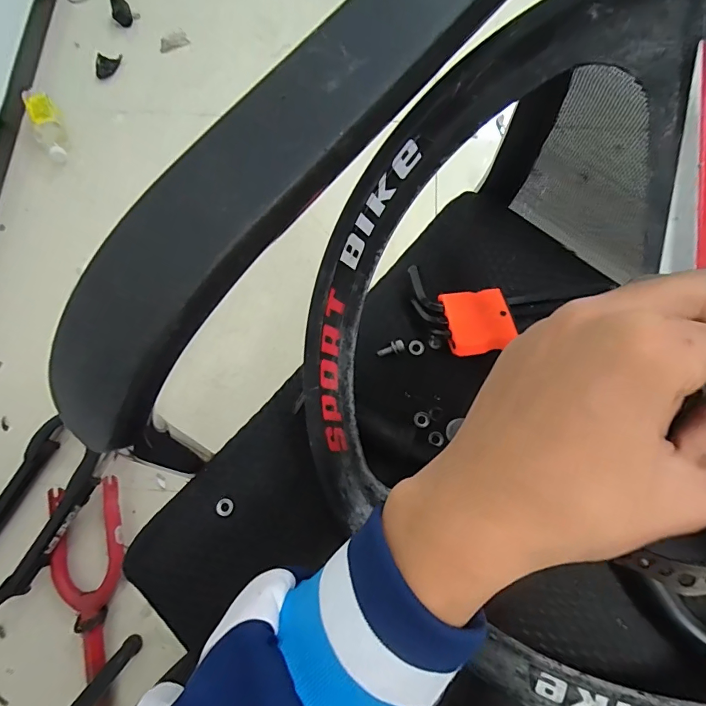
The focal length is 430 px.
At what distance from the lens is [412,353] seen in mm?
346

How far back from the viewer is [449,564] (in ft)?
0.457

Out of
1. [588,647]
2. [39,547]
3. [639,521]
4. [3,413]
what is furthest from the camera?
[3,413]

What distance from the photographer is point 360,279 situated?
26.3cm

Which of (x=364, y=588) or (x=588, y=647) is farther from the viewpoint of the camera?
(x=588, y=647)

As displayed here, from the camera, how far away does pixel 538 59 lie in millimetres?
209

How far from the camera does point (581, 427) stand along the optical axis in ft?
0.438

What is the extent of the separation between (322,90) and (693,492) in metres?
0.191

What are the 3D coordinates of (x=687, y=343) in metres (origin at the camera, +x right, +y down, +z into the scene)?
(0.097, -0.003, 0.125)

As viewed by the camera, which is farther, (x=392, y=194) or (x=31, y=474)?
(x=31, y=474)

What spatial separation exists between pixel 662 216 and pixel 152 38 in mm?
1227

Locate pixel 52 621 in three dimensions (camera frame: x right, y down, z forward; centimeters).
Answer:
(-50.9, 45.5, 73.0)

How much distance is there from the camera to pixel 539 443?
0.452 ft

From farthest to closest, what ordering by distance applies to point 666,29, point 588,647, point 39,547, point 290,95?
point 39,547
point 588,647
point 666,29
point 290,95

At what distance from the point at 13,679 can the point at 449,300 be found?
36.23 inches

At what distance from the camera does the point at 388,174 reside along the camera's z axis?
0.774 feet

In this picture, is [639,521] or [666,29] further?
[666,29]

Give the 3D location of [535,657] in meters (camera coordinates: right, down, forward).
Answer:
(0.118, 0.197, 0.279)

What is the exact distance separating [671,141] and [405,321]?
20.0 cm

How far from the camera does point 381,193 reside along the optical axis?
0.242 metres

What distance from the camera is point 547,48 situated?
206 millimetres

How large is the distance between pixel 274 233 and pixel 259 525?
22.9cm

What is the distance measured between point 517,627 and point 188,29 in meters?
1.304
